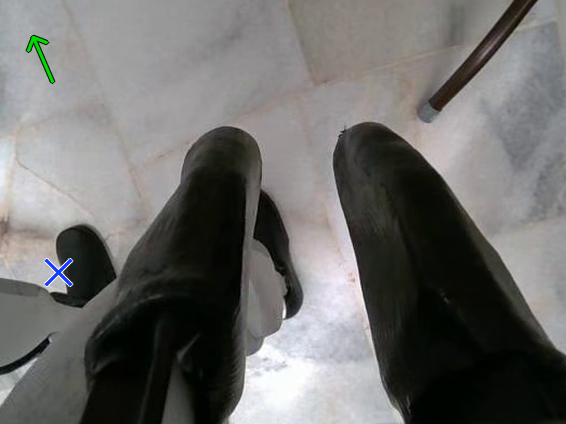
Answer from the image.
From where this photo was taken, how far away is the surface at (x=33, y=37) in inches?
23.6
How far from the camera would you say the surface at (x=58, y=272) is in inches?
25.6
